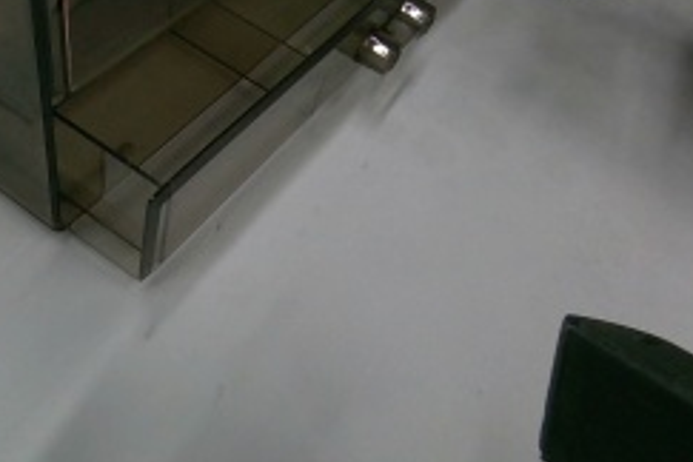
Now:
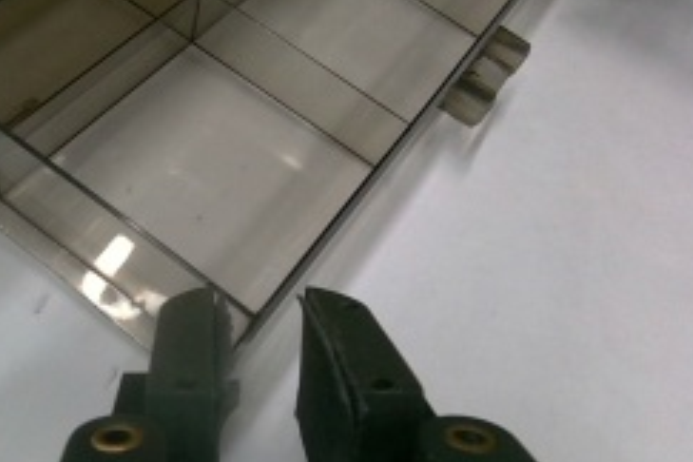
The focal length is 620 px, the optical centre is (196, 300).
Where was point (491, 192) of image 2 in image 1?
[540, 226]
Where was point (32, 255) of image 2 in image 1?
[138, 284]
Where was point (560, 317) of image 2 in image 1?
hidden
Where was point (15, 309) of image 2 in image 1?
[127, 333]
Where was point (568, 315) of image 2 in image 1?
hidden
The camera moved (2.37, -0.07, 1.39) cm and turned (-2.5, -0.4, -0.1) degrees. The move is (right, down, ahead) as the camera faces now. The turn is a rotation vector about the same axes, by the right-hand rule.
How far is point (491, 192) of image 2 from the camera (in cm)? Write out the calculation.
Match in image 1: (540, 226)
Lens distortion: small
Corrected for the turn = (540, 226) rotated by (2.5, 0.4, 0.1) degrees = (548, 199)
Shift in x = 548 − 491 = 57 px
Pixels from centre = 548 − 196 = 352 px
Depth = (focal length × move right − pixels from centre × move ahead) / shift = (620 × 2.37 − 352 × 1.39) / 57 = (1469.4 − 489.28) / 57 = 980.12 / 57 = 17.2 cm
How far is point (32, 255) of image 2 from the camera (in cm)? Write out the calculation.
Match in image 1: (138, 284)
Lens distortion: small
Corrected for the turn = (138, 284) rotated by (2.5, 0.4, 0.1) degrees = (142, 257)
Shift in x = 142 − 32 = 110 px
Pixels from centre = 142 − 196 = -54 px
Depth = (focal length × move right − pixels from centre × move ahead) / shift = (620 × 2.37 − (-54) × 1.39) / 110 = (1469.4 − (-75.06)) / 110 = 1544.46 / 110 = 14.0 cm
